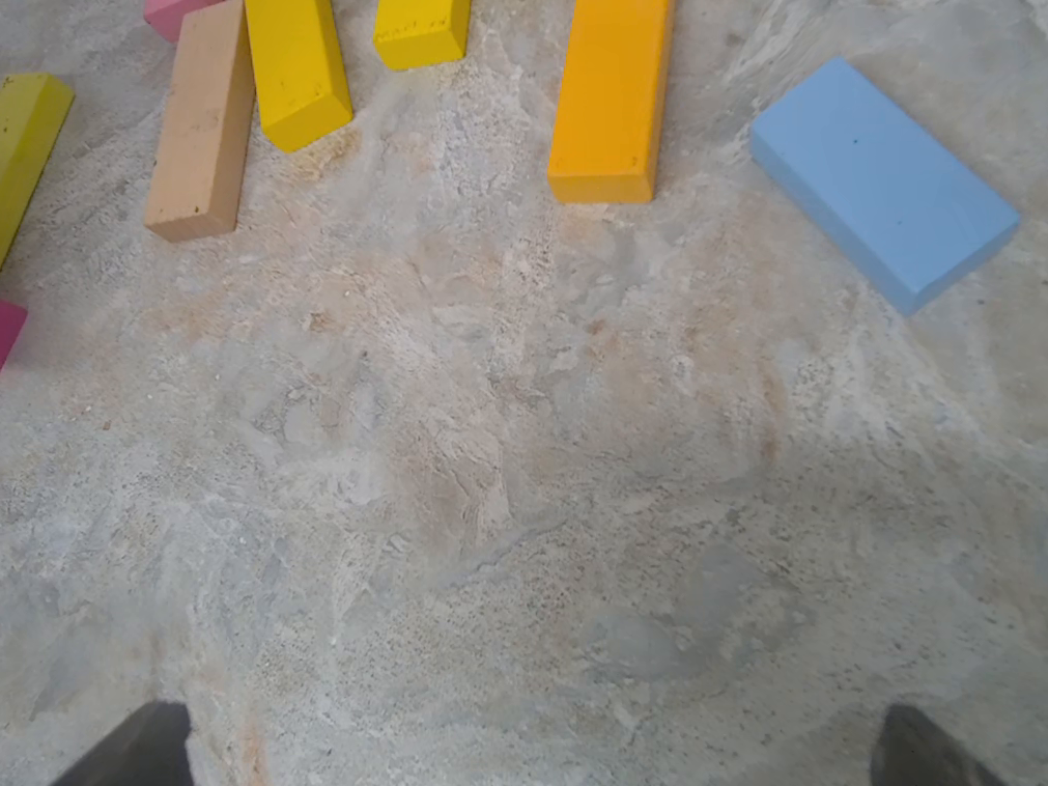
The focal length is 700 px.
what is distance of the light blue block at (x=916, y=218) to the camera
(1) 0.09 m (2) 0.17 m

2

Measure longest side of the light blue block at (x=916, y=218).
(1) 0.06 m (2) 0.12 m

1

